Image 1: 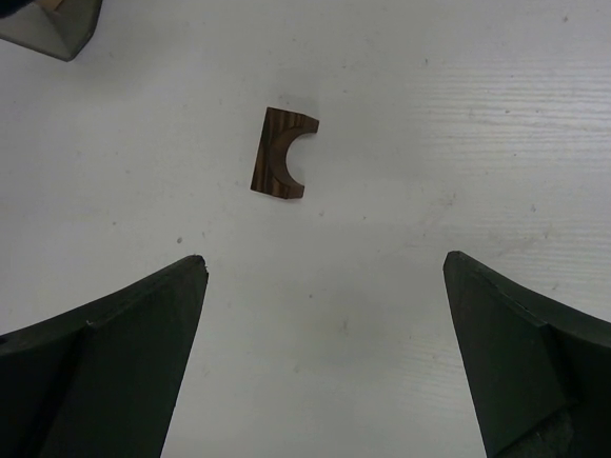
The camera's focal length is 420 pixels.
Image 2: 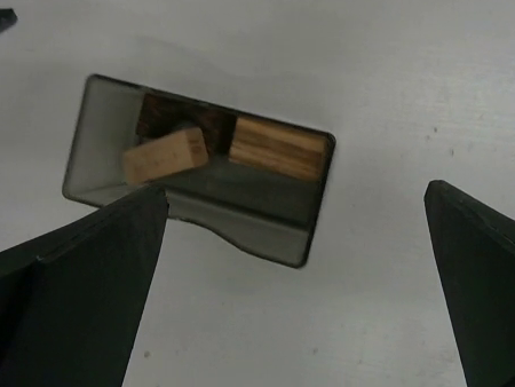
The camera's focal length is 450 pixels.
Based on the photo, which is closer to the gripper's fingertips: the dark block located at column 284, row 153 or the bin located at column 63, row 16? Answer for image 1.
the dark block
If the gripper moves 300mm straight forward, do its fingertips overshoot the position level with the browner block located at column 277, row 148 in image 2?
yes
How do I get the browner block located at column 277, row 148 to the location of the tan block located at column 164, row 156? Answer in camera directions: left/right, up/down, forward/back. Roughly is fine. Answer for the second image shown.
74mm to the left, then 5mm down, then 1mm forward
